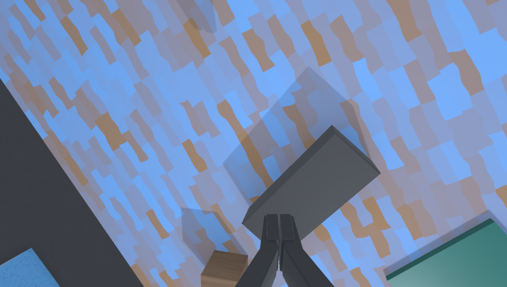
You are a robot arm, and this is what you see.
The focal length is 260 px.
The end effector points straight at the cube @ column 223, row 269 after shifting 1 in left and 4 in down.
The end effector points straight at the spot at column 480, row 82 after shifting 5 in right and 2 in up.
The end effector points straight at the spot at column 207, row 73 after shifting 2 in left and 2 in up.
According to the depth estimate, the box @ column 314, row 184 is 7 in from the camera.
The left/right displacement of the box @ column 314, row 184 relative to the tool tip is 1 in right.
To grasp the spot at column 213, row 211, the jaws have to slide left.
